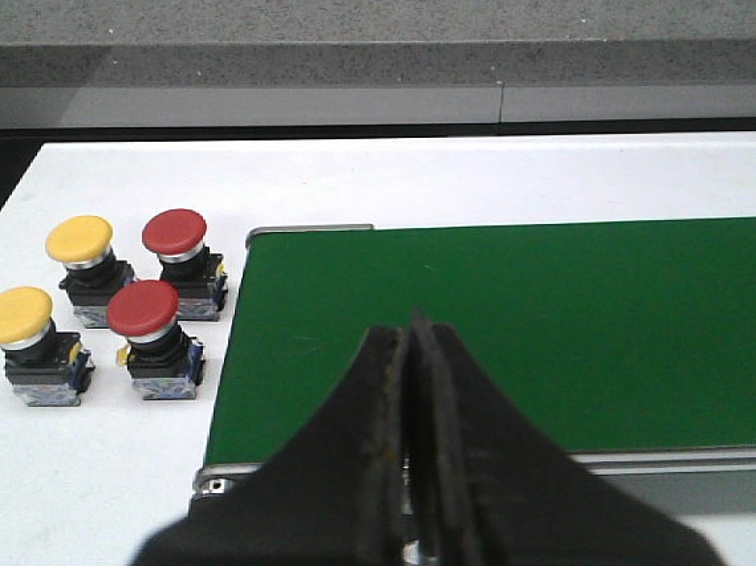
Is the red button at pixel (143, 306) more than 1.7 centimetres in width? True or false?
true

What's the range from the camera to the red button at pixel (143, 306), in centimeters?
35.6

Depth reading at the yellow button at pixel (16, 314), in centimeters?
35.3

